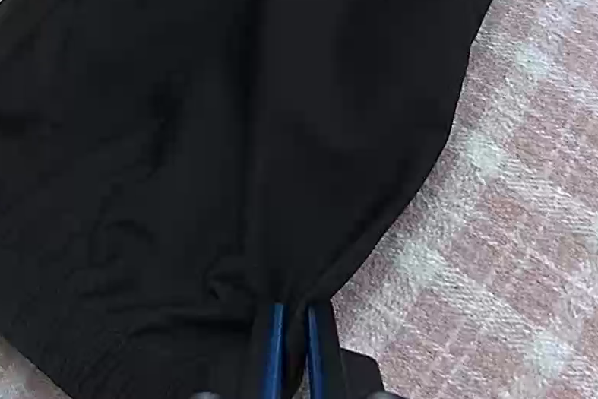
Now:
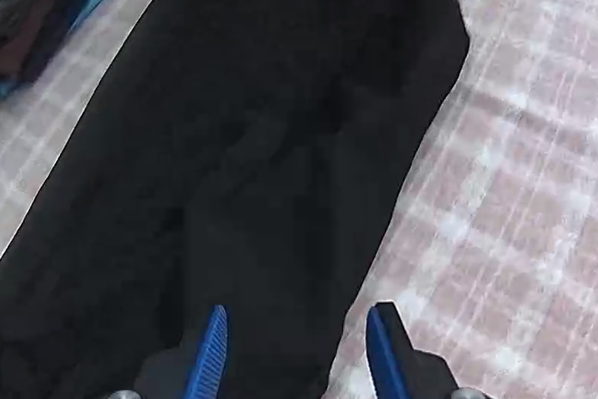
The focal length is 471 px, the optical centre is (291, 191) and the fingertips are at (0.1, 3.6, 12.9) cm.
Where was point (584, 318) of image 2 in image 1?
out of view
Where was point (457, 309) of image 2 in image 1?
[586, 72]
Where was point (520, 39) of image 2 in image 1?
out of view
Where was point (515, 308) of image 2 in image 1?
out of view
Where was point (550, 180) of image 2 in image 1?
out of view
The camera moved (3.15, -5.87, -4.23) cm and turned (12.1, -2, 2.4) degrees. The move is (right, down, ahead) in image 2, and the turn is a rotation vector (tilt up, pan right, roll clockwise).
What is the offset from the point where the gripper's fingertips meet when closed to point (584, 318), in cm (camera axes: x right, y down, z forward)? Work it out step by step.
In image 1: out of view, so can't triangulate
Depth by eye: about 14.5 cm
Right of the camera: about 10.9 cm
Down from the camera: about 4.7 cm
From the fingertips = (right, down, depth) - fingertips = (10.9, 4.7, 14.5) - (0.1, 3.6, 12.9) = (10.8, 1.1, 1.6) cm
Between the fingers? no
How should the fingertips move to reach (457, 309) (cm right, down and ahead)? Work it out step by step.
In image 1: (586, 72)
Lens distortion: too large to triangulate
Depth by eye: about 16.4 cm
Right of the camera: about 6.2 cm
Down from the camera: about 4.4 cm
From the fingertips = (right, down, depth) - fingertips = (6.2, 4.4, 16.4) - (0.1, 3.6, 12.9) = (6.1, 0.8, 3.5) cm
Between the fingers? no
